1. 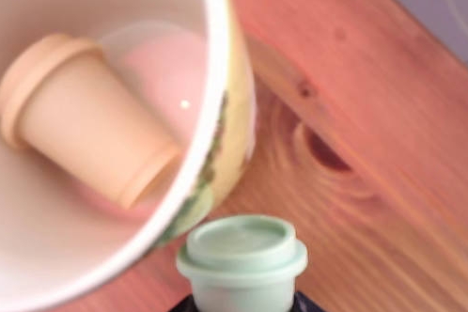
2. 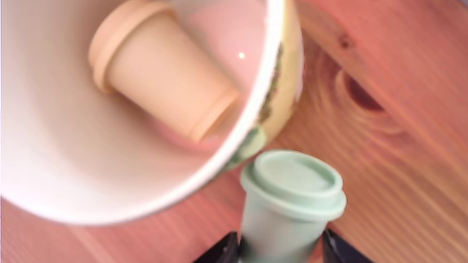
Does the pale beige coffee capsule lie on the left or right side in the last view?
left
